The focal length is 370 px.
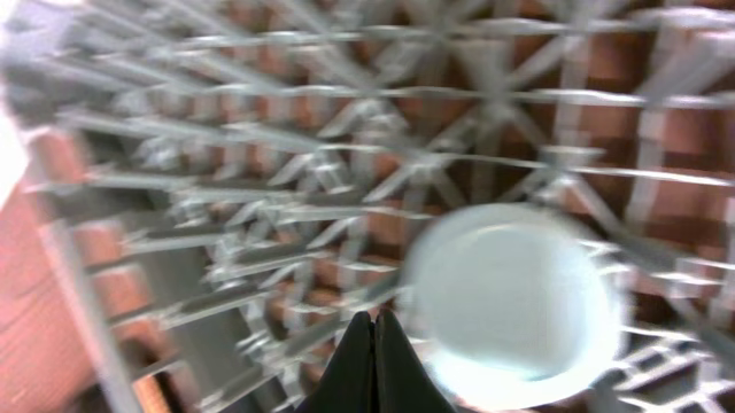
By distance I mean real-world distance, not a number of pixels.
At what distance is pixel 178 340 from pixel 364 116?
0.202 meters

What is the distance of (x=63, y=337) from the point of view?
16.24 inches

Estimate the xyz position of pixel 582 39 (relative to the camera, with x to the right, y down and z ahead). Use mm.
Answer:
(117, -89, 198)

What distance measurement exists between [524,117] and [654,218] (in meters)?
0.084

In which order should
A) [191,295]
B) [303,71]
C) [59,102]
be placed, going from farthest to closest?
1. [59,102]
2. [191,295]
3. [303,71]

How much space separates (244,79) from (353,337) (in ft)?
0.817

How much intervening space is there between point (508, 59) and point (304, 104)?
0.450ft

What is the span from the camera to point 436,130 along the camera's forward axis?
0.751 ft

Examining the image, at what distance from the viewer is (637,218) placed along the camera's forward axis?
0.629 ft

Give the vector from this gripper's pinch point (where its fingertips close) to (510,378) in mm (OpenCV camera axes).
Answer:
(53, 28, 39)

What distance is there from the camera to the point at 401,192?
239mm

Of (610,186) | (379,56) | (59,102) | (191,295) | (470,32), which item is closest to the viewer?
(610,186)

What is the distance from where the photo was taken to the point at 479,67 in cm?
21.6

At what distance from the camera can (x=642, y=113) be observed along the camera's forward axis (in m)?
0.190

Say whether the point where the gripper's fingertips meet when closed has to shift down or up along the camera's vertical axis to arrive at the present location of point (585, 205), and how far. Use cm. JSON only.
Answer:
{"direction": "up", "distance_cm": 3.4}

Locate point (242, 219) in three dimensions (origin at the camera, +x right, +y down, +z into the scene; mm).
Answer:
(-93, 11, 287)

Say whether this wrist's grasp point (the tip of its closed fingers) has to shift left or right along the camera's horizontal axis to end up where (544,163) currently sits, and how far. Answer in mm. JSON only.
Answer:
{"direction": "right", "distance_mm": 100}

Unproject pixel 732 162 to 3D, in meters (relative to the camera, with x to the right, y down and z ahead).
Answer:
(0.176, -0.020, 0.177)

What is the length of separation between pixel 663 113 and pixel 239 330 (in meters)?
0.307

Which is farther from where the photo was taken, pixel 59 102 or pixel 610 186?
pixel 59 102

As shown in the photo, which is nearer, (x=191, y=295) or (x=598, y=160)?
(x=598, y=160)

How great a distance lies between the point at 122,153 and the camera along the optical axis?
0.331 metres

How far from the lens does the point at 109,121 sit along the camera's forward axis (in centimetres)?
34.1

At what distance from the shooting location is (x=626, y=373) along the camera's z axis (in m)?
0.189

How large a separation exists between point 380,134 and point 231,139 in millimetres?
122

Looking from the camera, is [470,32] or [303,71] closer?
[470,32]

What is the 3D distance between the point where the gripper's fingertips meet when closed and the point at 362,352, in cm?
2.6
